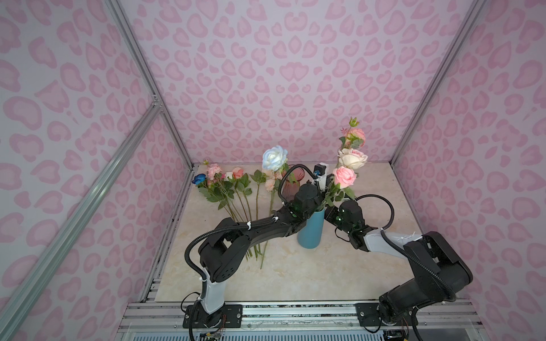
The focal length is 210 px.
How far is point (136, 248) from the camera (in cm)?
83.3
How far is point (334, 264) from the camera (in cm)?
86.6
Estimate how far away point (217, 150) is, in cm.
120.1
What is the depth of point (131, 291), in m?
0.797
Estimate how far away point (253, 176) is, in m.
1.134
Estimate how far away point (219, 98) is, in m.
0.969
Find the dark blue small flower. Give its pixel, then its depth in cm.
(200, 178), 107.3 cm
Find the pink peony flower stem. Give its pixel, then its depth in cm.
(213, 169), 104.8 cm
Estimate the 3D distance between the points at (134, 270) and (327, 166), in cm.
82.4
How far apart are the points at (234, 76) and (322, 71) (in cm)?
37.0
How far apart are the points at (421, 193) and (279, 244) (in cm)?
74.5
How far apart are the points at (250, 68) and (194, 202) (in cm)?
68.0
